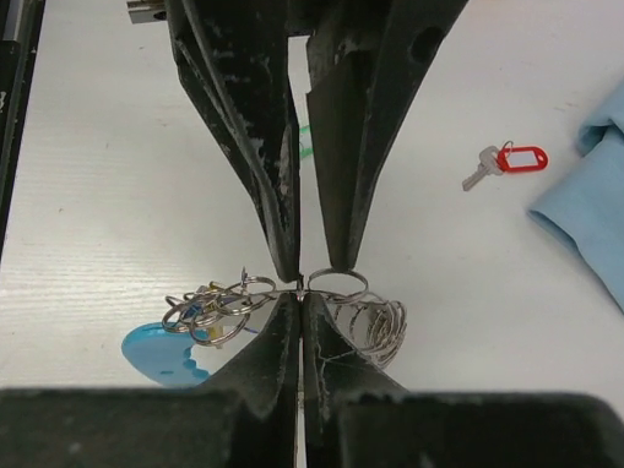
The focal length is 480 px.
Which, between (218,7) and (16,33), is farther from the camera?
(16,33)

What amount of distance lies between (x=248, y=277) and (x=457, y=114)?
0.23 meters

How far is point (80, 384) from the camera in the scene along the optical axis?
0.29 meters

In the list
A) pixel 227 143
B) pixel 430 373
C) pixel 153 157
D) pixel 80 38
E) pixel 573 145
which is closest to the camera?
pixel 227 143

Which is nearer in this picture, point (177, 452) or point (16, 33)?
point (177, 452)

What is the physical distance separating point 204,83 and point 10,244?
25.0cm

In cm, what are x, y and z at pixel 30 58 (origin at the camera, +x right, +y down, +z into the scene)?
(-21.6, -13.5, 36.6)

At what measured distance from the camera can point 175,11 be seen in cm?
11.5

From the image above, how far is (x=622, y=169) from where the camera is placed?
36.3cm

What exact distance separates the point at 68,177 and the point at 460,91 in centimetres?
32.5

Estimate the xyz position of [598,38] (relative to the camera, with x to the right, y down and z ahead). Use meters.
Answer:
(0.284, -0.193, 0.476)

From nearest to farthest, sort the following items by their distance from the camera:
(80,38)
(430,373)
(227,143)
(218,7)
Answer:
(218,7) < (227,143) < (430,373) < (80,38)

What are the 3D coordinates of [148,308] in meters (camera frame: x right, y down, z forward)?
(-0.107, 0.049, 0.312)

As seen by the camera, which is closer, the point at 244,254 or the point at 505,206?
the point at 244,254

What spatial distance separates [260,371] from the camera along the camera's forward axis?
0.277 feet

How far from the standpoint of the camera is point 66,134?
348 mm

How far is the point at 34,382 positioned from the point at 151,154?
0.17 meters

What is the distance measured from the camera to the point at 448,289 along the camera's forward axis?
1.153 ft

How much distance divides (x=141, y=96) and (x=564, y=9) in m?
0.42

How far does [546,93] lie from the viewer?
0.44 meters

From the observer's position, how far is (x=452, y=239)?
0.37 m

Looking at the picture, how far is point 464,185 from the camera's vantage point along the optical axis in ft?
1.27
